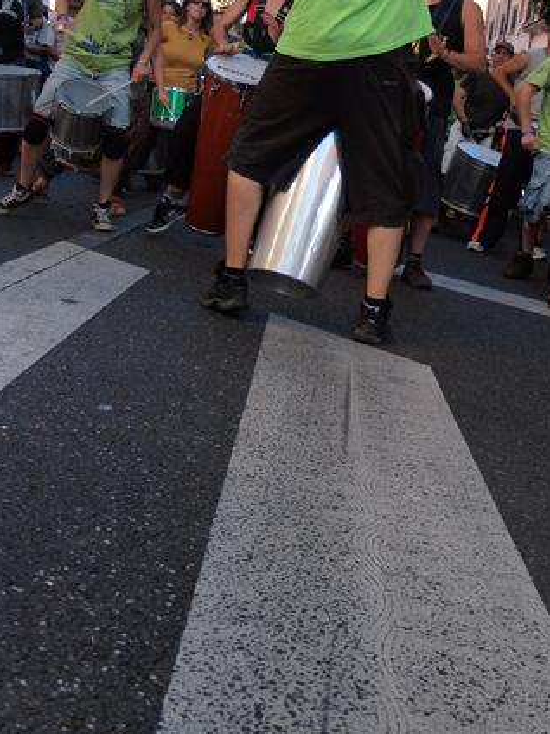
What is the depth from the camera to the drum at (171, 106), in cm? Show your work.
Opposite edges: (151, 97), (192, 97)
True span across the view ~ 28.5 cm
Span in the image = 192 - 151 = 41 px
Focal length ~ 1320 px
Depth = focal length * true span / span in the image = 1320 * 28.5 / 41 = 917.6 cm
